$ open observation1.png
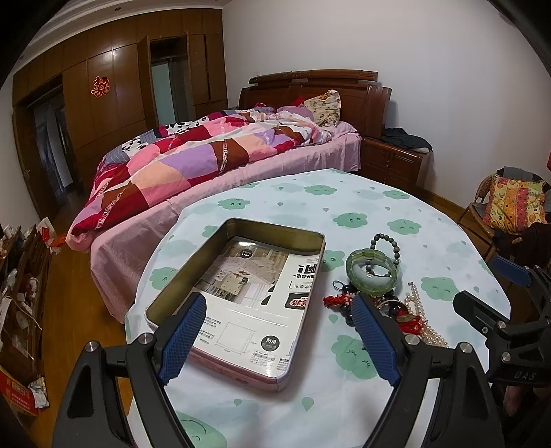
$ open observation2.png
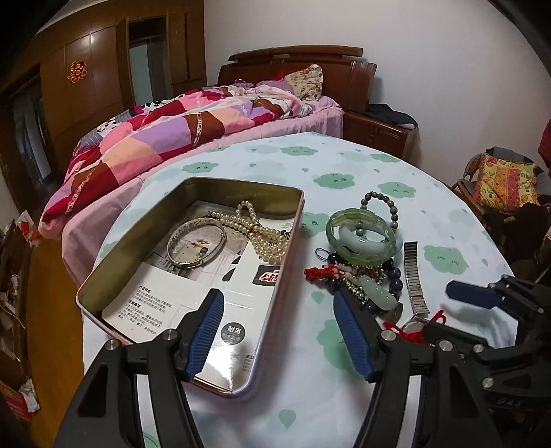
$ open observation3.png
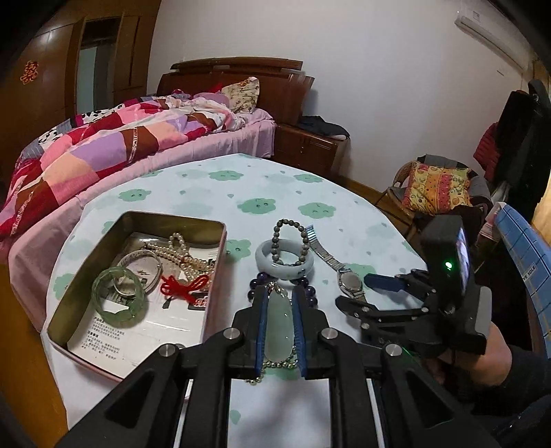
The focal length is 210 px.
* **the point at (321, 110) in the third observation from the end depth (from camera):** 1.553 metres
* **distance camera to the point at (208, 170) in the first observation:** 0.893 metres
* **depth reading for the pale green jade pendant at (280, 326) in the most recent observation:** 0.113 metres
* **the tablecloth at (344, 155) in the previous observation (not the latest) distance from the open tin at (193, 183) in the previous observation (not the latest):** 0.285 metres
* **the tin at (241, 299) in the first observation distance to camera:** 0.246 metres
